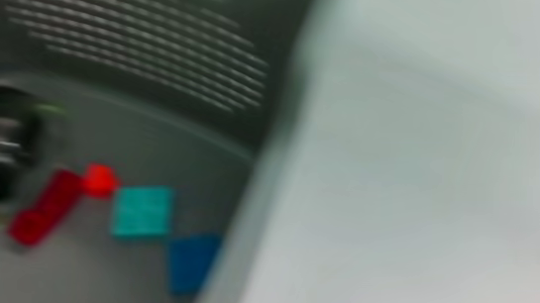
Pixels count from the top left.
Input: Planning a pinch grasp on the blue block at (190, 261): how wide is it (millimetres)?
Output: Maybe 25 millimetres.
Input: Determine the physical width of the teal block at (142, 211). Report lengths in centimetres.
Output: I'd put it at 3.5 centimetres.
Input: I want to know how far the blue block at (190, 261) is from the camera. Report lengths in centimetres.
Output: I'd estimate 36.0 centimetres.
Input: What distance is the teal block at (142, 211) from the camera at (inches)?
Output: Close to 14.6 inches.
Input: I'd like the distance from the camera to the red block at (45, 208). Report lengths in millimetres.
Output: Approximately 366 millimetres.
